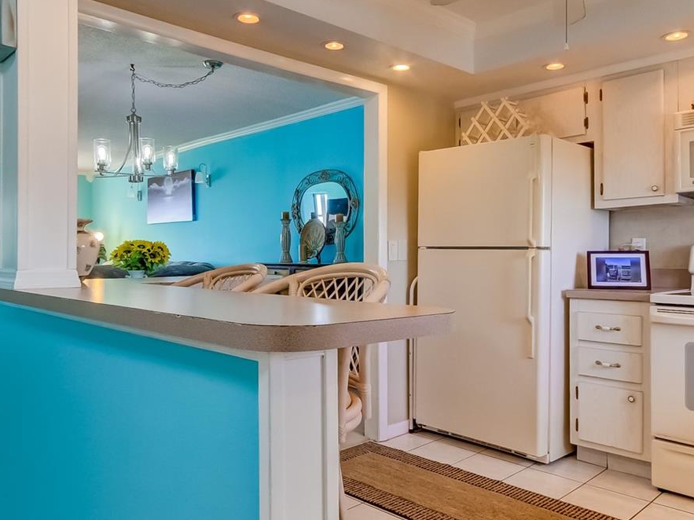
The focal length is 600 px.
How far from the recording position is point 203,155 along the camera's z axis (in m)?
6.60

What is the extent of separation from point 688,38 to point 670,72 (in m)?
0.25

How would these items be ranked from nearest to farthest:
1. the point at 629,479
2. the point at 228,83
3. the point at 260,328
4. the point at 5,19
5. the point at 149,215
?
the point at 260,328 < the point at 5,19 < the point at 629,479 < the point at 228,83 < the point at 149,215

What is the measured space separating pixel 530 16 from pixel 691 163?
109 cm

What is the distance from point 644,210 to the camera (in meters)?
3.26

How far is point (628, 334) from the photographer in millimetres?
2885

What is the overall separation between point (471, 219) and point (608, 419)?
1.19m

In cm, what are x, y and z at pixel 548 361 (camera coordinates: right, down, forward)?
(100, 50, 303)

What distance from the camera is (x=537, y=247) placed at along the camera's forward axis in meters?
2.98

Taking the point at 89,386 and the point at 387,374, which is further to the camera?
the point at 387,374

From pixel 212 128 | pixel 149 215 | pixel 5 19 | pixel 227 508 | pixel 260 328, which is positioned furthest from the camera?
pixel 149 215

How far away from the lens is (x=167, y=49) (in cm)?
350

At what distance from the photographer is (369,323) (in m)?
0.91

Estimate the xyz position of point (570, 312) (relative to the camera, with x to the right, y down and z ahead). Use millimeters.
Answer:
(1141, 260, 3099)

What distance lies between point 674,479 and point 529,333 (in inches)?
33.5

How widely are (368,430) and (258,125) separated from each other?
330 centimetres

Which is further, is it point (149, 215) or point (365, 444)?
point (149, 215)

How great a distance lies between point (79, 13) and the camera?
7.58 feet

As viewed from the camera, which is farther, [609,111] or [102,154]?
[102,154]

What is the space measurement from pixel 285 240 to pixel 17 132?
3407 millimetres

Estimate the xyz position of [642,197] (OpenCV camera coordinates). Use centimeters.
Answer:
(151, -32, 306)

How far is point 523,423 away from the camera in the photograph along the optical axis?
3.09 meters

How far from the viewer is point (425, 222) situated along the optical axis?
3503 millimetres
